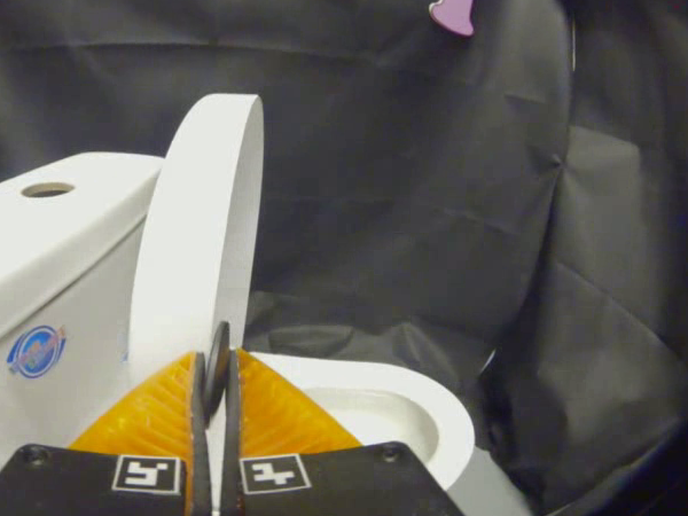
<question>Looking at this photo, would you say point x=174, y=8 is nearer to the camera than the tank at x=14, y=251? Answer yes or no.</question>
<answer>No</answer>
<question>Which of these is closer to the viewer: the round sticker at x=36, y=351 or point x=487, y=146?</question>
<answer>The round sticker at x=36, y=351, it seems.</answer>
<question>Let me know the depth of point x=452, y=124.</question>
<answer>91.6 cm, roughly.</answer>
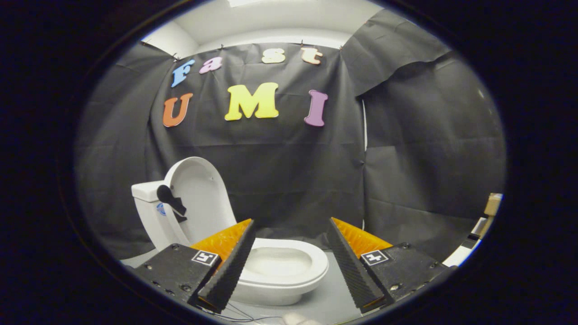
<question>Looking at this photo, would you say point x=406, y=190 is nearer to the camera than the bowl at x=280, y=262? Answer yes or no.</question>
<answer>No</answer>
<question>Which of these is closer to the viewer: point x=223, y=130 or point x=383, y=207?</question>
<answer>Point x=383, y=207, it seems.</answer>
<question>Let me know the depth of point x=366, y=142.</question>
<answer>93.9 cm, roughly.</answer>
